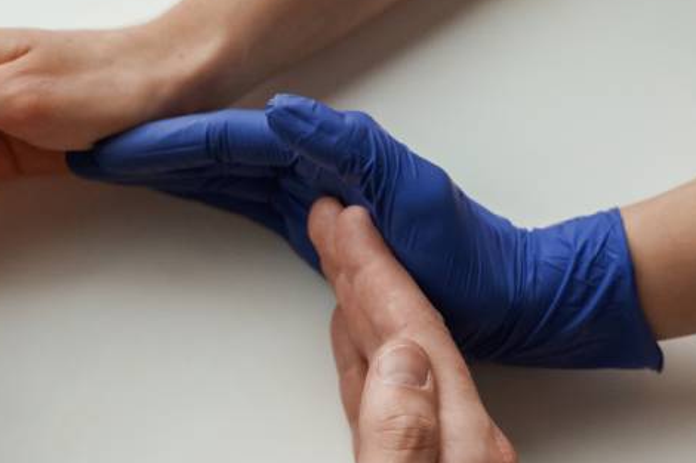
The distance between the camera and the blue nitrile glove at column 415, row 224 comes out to 611mm.
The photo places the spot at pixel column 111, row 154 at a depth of 637mm.
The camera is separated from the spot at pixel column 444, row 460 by 572mm.
